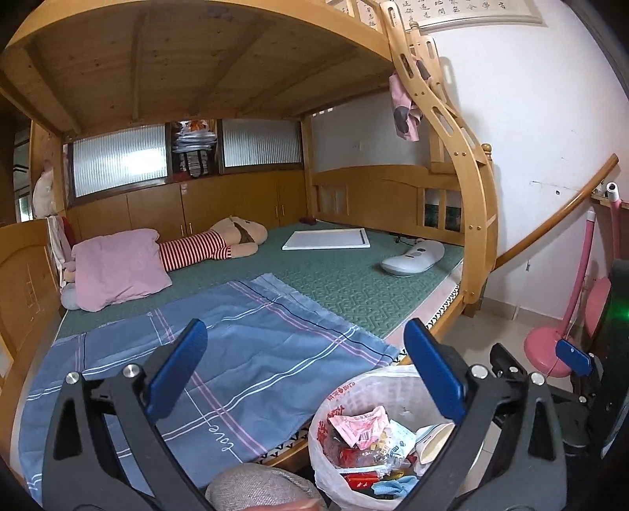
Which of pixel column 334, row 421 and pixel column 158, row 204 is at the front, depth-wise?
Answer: Pixel column 334, row 421 sits closer.
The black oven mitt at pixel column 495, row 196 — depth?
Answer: I can't find the black oven mitt in this picture.
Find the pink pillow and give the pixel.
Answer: column 114, row 267
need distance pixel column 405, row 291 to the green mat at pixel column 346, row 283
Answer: My estimate is 22.5 cm.
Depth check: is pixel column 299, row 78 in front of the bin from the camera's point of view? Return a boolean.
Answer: False
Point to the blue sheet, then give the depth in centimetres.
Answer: column 236, row 354, 54.9 cm
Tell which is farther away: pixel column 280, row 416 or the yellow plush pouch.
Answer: I can't tell, because I don't see any yellow plush pouch.
